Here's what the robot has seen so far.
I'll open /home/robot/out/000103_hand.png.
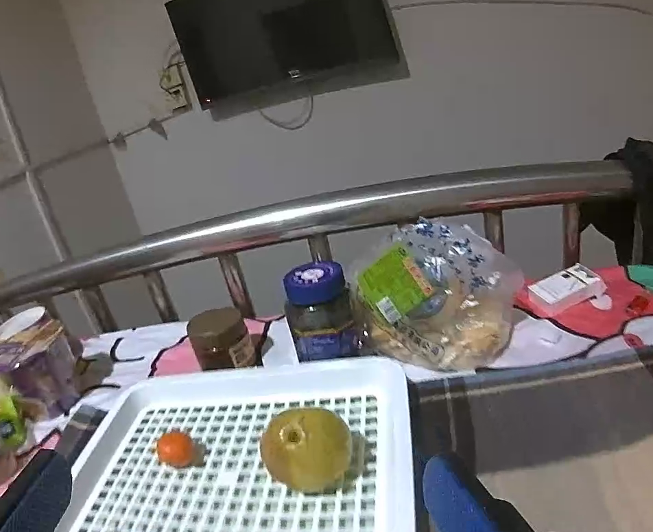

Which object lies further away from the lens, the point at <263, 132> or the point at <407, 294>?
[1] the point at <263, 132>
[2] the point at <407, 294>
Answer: [1] the point at <263, 132>
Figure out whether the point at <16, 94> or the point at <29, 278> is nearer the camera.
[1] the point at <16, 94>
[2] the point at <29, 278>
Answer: [2] the point at <29, 278>
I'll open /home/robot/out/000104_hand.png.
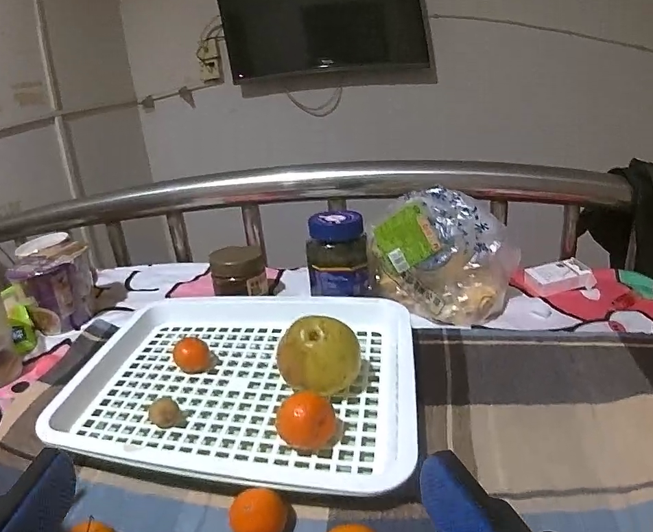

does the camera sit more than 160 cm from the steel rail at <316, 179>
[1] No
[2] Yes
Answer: [1] No
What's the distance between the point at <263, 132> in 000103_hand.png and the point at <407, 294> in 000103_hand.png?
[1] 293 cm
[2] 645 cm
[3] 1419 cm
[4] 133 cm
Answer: [4] 133 cm
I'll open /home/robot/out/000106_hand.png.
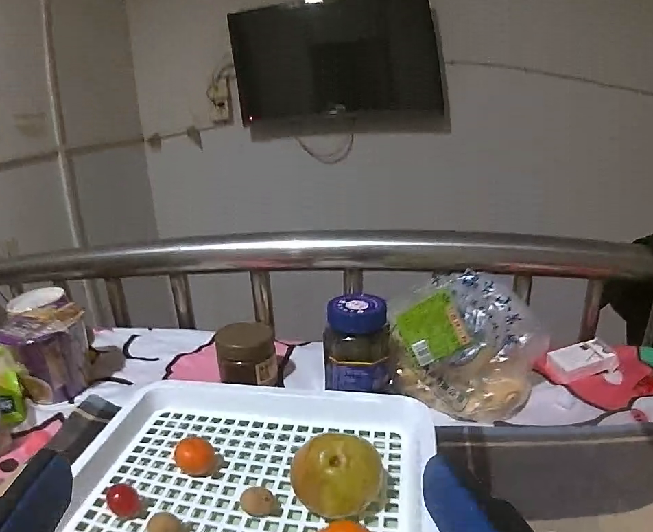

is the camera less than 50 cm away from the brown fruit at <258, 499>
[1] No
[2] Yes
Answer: [2] Yes
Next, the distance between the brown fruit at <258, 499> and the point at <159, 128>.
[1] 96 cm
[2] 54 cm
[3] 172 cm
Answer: [3] 172 cm
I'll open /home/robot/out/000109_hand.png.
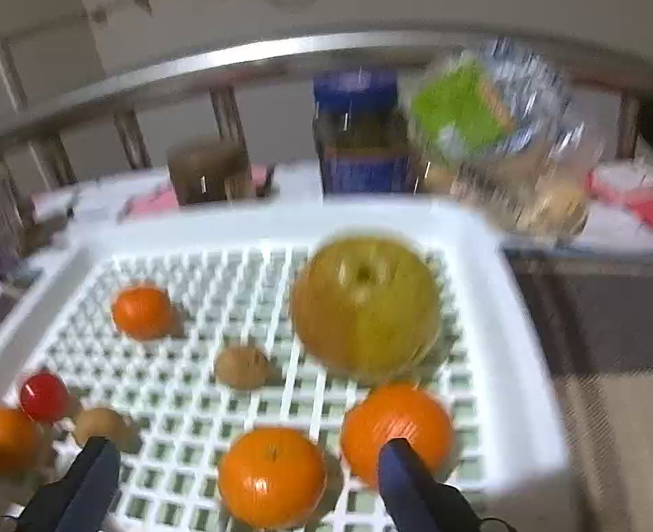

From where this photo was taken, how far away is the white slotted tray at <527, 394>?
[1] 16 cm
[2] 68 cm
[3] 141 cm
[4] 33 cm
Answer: [1] 16 cm
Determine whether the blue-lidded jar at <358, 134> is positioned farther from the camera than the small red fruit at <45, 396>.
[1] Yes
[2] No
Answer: [1] Yes
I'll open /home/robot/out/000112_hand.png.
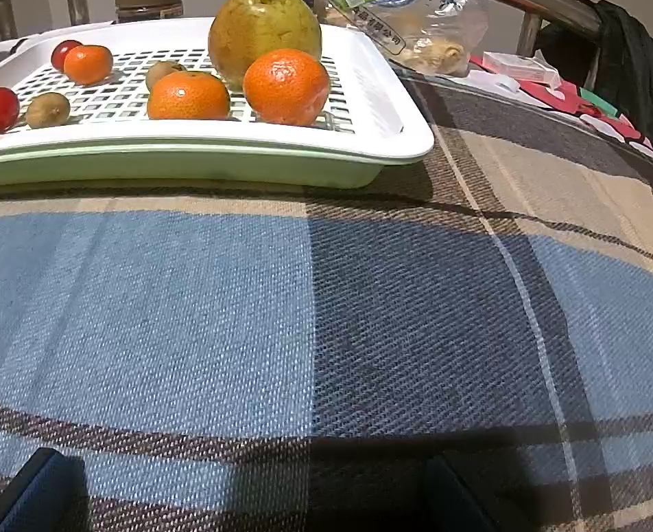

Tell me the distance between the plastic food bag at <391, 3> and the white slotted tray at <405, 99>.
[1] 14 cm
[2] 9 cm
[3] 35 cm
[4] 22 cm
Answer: [4] 22 cm
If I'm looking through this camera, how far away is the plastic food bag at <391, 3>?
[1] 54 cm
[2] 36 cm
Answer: [2] 36 cm
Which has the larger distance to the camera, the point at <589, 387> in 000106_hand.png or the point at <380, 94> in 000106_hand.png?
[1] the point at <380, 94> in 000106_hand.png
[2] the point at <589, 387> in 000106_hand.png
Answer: [1] the point at <380, 94> in 000106_hand.png
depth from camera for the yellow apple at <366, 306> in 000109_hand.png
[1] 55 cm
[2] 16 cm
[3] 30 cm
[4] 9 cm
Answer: [2] 16 cm
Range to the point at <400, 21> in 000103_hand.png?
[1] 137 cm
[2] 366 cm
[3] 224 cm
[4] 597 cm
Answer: [1] 137 cm
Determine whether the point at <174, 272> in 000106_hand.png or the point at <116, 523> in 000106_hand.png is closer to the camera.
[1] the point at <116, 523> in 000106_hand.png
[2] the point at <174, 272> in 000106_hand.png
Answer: [1] the point at <116, 523> in 000106_hand.png
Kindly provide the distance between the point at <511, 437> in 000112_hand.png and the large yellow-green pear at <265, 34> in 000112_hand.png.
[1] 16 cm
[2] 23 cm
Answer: [2] 23 cm
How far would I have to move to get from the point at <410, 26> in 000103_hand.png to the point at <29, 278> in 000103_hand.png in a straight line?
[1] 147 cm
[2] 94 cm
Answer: [1] 147 cm
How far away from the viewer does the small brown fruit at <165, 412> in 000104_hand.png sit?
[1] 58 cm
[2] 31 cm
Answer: [2] 31 cm
